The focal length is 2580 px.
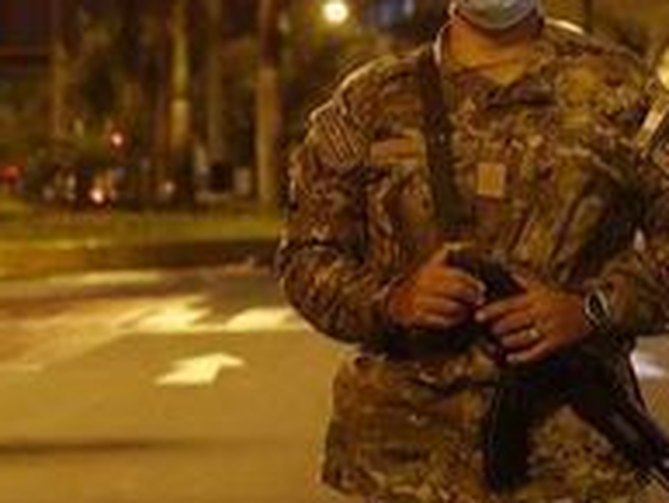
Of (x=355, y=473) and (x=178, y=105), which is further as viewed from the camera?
(x=178, y=105)

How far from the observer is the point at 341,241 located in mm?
4754

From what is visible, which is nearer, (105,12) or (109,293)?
(109,293)

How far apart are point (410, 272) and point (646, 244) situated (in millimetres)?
453

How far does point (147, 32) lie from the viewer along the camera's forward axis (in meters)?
65.3

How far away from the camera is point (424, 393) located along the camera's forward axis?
15.1 ft

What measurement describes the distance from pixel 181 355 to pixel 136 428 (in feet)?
24.5

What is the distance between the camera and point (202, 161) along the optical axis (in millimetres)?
69801

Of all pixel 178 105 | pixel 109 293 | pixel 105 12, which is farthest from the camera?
pixel 105 12

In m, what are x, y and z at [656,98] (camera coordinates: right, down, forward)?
(0.59, -0.28, 4.67)

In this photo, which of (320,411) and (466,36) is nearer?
(466,36)

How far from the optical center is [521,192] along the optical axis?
4.59 meters

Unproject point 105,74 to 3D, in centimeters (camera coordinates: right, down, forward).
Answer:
(-688, -534, 7870)

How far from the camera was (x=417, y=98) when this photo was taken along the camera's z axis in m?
4.69

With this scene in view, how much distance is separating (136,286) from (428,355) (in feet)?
126

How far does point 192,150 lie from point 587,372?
52.7 metres

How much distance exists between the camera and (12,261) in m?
45.8

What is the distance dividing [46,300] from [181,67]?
17.2 m

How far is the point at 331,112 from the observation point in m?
4.81

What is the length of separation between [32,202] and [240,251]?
14.9m

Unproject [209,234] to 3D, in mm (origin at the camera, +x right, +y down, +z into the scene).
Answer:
(-2448, -341, 51163)

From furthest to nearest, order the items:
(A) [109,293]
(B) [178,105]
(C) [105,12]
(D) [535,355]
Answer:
(C) [105,12] > (B) [178,105] > (A) [109,293] > (D) [535,355]

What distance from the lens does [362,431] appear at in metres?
4.67
